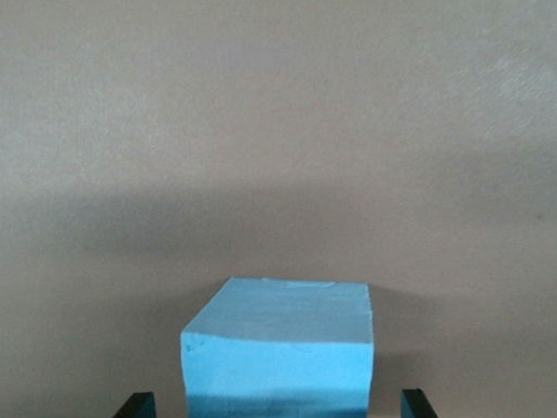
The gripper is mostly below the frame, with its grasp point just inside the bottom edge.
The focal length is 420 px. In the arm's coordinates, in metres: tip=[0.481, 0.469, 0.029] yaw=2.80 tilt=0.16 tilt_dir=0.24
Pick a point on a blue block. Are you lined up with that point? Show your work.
Blue block: pixel (277, 388)
Going straight down, the gripper lands at: (279, 400)
Error right in the picture ≈ 0.006 m
Error up in the picture ≈ 0.024 m
Picture right, in the arm's axes = (cos(yaw), sin(yaw)) = (cos(2.80), sin(2.80)) = (-0.942, 0.335)
Picture up, in the arm's axes = (-sin(yaw), cos(yaw)) = (-0.335, -0.942)
Move = error right × picture right + error up × picture up = 0.006 × (-0.942, 0.335) + 0.024 × (-0.335, -0.942) = (-0.014, -0.021) m
Goal = tip + move = (0.481, 0.469) + (-0.014, -0.021) = (0.467, 0.448) m
Length of the move = √((-0.014)² + (-0.021)²) = 0.025 m
Lined up (within 0.02 m)? 0.025 ≥ 0.02, so no
